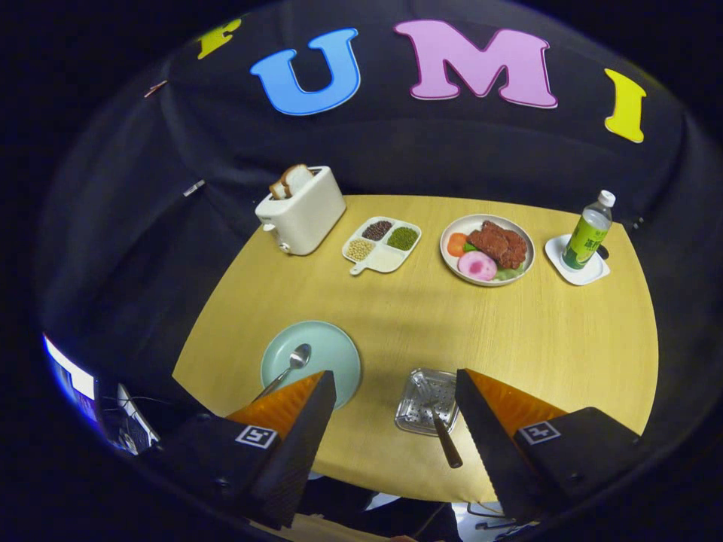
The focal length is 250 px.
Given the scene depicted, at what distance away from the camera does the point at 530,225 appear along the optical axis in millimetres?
481

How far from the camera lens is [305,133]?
24.07 inches

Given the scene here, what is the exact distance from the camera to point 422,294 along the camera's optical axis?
0.45 metres

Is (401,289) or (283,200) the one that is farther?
(283,200)

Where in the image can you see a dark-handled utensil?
[446, 442]

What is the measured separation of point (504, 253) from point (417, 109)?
17.03 inches

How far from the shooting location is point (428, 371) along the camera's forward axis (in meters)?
0.32

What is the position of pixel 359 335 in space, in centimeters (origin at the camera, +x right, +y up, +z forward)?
(-0.5, -13.2, 42.9)

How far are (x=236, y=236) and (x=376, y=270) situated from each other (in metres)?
0.89

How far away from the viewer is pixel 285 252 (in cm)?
65.8

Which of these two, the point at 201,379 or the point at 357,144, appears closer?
the point at 201,379

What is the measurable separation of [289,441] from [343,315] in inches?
15.80

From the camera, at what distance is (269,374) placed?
40.9 centimetres

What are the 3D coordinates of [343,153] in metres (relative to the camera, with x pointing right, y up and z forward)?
(-0.065, 0.394, 0.646)

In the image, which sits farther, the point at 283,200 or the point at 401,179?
the point at 401,179

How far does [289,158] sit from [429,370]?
0.79 metres

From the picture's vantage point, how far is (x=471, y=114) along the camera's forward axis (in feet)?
1.36

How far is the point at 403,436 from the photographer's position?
0.944 ft
